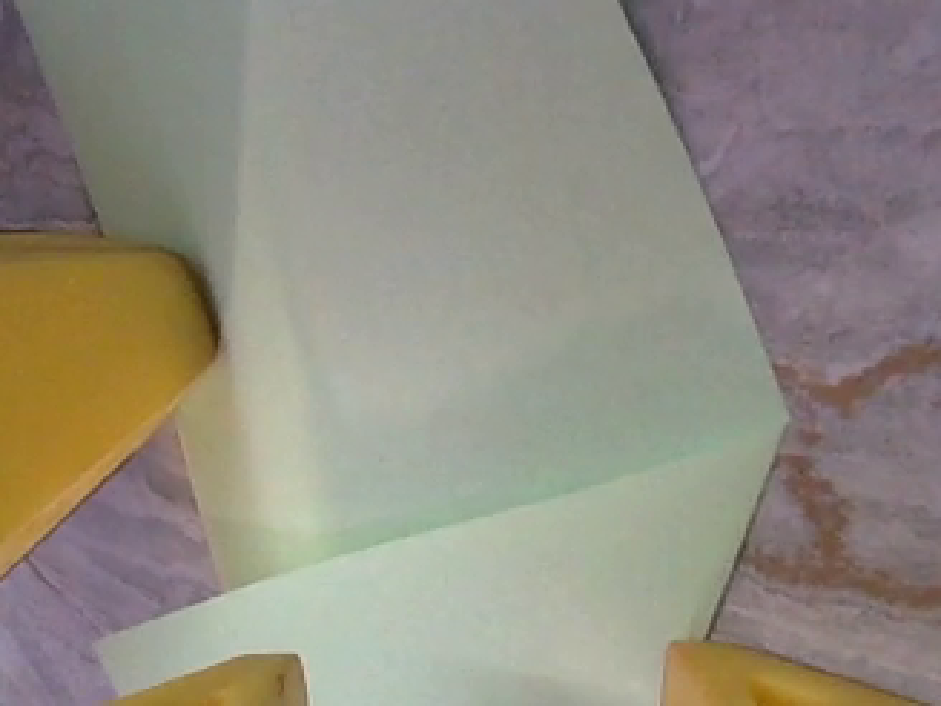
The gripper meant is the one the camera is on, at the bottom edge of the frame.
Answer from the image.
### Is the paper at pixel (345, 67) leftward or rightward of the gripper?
Left for the paper at pixel (345, 67).

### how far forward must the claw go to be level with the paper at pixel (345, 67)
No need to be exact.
4 centimeters.

